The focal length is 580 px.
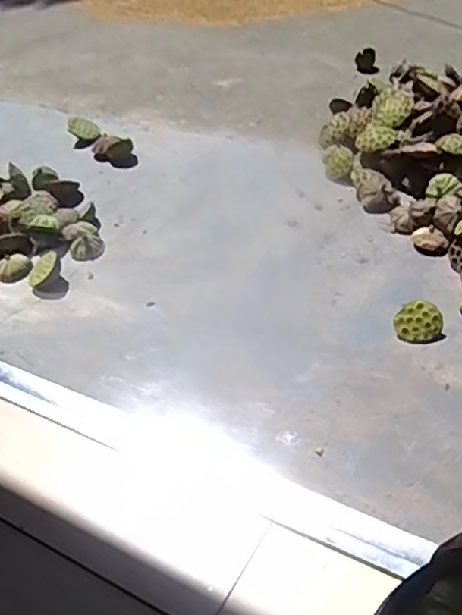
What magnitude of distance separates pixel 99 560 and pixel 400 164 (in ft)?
4.491

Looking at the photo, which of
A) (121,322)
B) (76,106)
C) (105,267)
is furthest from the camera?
(76,106)

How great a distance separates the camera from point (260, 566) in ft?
2.865

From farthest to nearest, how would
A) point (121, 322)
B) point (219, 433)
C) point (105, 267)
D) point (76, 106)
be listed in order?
point (76, 106), point (105, 267), point (121, 322), point (219, 433)

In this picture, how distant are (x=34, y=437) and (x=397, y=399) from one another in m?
0.729

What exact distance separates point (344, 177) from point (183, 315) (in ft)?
2.358

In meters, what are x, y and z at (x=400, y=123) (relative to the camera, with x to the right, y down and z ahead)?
(0.528, -0.571, 1.838)

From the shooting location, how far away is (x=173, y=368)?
130.0 centimetres

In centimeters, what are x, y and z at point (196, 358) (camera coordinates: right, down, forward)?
(-7.6, 11.4, 130.2)

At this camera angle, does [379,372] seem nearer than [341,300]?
Yes

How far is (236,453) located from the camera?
108.3 cm

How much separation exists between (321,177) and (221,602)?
1.331 metres

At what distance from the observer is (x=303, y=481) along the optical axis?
40.47 inches

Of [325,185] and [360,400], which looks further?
[325,185]

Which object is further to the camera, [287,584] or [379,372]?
[379,372]

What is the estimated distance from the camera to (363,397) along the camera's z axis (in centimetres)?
115.1

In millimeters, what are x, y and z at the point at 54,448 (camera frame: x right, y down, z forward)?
(-348, 280, 1170)

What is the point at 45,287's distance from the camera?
1.578 metres

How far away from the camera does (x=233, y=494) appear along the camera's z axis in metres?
0.992

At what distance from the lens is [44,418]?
1.195 metres

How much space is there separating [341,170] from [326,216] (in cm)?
22.5

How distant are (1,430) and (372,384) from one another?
747 mm

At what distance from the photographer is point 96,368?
1328mm
